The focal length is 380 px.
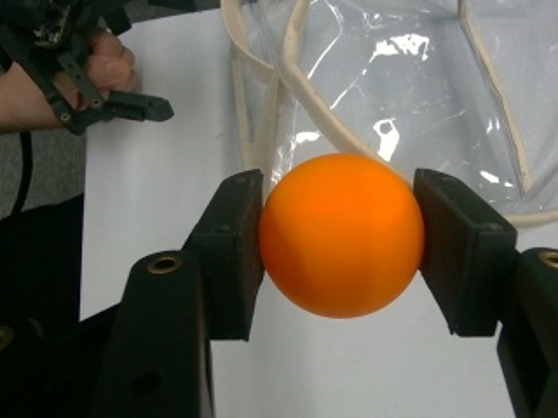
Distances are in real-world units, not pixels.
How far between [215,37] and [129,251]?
9.16 inches

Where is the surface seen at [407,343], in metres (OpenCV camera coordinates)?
(0.101, 0.106, 0.289)

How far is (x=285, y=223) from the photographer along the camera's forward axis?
0.302ft

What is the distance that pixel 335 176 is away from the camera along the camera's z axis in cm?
9.4

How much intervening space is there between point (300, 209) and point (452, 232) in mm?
35

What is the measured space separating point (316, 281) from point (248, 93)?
31.6 centimetres

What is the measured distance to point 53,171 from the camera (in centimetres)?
117.9

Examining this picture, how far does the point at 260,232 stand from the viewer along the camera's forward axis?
98mm

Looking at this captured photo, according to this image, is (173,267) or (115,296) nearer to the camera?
(173,267)

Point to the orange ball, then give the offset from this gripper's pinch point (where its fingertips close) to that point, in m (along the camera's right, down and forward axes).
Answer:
(340, 235), offset (-0.004, 0.000, -0.024)

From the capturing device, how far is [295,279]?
0.092m

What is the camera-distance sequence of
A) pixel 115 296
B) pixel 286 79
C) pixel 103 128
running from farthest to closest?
1. pixel 103 128
2. pixel 115 296
3. pixel 286 79

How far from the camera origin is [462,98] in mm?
342

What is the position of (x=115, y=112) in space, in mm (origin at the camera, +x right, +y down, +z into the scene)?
(-116, -69, 281)

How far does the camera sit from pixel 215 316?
8.3 centimetres

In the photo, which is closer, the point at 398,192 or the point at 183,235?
the point at 398,192

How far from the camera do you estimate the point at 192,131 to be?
0.372 m

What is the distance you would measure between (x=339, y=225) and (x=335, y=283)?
0.014m
